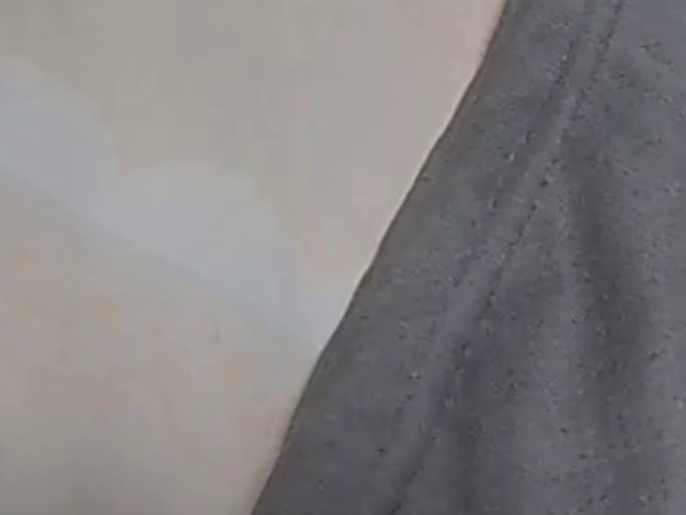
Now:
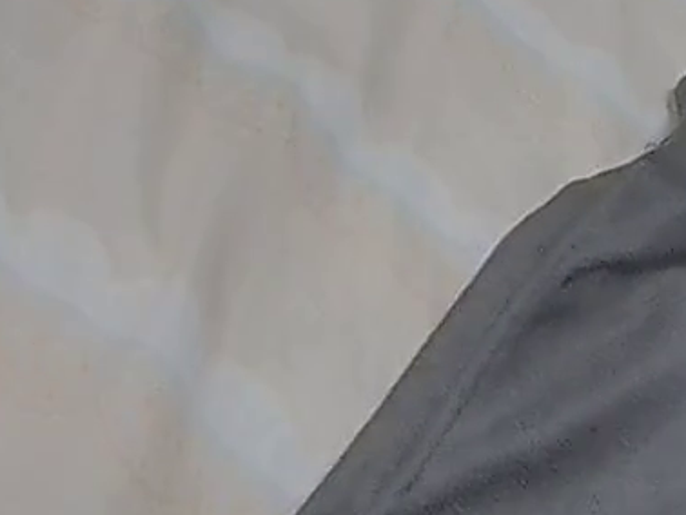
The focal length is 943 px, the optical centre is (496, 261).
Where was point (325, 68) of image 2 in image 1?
out of view
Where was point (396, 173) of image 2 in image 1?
out of view
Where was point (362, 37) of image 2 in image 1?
out of view
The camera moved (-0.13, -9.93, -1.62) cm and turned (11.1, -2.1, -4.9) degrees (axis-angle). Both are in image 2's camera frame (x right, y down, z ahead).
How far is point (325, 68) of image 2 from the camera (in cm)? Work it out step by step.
Match in image 1: out of view, so can't triangulate
Estimated depth: about 23.0 cm
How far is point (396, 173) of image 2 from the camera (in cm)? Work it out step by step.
Match in image 1: out of view, so can't triangulate
Estimated depth: about 22.5 cm
